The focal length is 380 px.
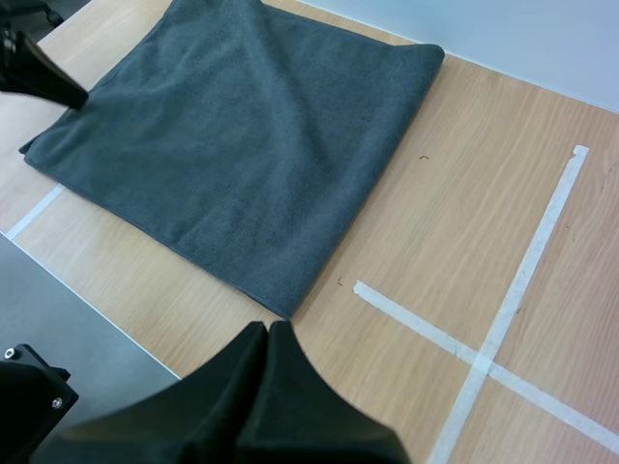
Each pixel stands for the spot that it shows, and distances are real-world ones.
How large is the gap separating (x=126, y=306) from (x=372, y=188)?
0.257 m

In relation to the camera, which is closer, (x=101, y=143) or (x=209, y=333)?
(x=209, y=333)

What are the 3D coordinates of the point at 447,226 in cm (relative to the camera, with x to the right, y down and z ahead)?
(12.3, -0.8, 34.4)

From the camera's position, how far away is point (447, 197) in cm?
35.7

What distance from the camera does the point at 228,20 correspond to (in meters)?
0.487

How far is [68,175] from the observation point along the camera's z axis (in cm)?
40.6

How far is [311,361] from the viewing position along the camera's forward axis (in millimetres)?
307

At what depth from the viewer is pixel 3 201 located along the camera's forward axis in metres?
0.406

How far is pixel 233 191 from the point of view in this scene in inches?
14.79

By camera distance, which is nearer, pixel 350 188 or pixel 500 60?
pixel 350 188

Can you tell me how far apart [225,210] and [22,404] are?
0.221 metres

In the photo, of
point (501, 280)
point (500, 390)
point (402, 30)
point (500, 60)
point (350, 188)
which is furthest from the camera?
point (402, 30)

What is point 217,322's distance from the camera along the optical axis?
327 mm

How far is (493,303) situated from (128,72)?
1.612 feet

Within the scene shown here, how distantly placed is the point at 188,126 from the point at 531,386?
411mm

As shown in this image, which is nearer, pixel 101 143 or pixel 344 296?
pixel 344 296

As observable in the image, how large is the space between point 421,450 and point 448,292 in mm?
124

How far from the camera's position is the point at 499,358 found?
29.3 cm

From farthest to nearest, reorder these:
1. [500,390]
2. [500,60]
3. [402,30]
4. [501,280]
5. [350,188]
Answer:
1. [402,30]
2. [500,60]
3. [350,188]
4. [501,280]
5. [500,390]

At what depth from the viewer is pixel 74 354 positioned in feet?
1.095

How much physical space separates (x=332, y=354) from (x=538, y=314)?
0.563 feet

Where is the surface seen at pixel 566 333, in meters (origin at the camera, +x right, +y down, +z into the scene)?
(0.202, 0.078, 0.296)

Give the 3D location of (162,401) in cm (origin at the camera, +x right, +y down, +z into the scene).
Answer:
(-2.7, 3.0, 6.6)
